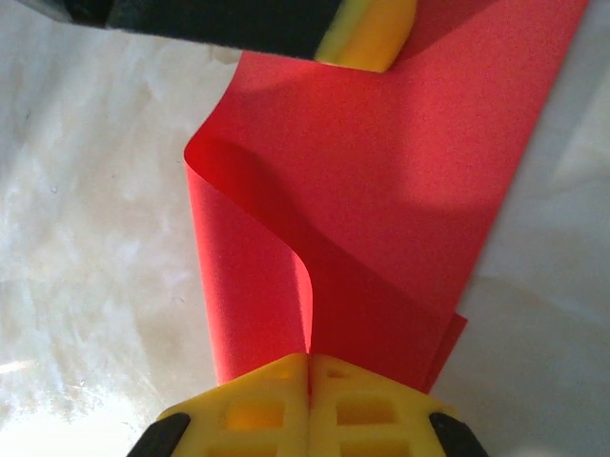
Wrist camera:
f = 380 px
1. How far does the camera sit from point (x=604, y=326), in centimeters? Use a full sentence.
From the viewpoint of this photo, point (x=604, y=326) is 7.5 centimeters away.
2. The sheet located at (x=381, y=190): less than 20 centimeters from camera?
yes
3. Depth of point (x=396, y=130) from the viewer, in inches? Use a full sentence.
The distance between the lens and point (x=396, y=130) is 3.9 inches.
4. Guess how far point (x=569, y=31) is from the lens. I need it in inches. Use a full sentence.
From the viewpoint of this photo, point (x=569, y=31) is 3.3 inches away.
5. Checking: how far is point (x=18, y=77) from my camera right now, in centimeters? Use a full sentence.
In camera coordinates, point (x=18, y=77) has a depth of 21.9 centimeters.
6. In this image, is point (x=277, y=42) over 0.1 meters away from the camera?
no
